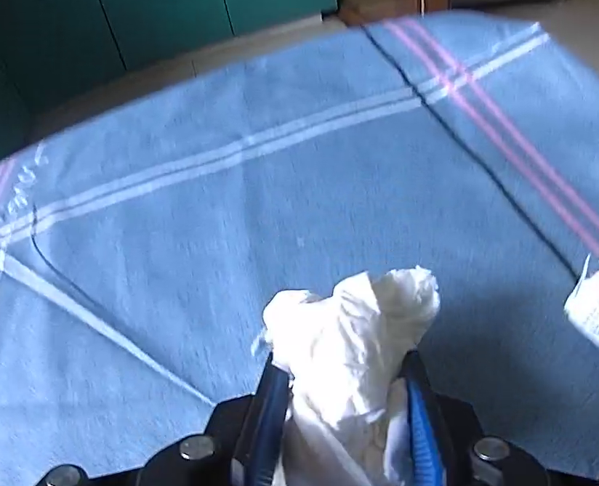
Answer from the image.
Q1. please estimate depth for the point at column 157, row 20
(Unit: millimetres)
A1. 1421 millimetres

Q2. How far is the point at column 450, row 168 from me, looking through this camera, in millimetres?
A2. 222 millimetres

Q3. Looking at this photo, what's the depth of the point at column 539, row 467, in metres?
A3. 0.065 metres

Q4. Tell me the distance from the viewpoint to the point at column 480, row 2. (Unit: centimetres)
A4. 151.5 centimetres

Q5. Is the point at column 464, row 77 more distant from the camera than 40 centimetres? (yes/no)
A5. no

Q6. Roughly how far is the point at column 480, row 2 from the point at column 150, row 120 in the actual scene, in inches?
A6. 67.2 inches

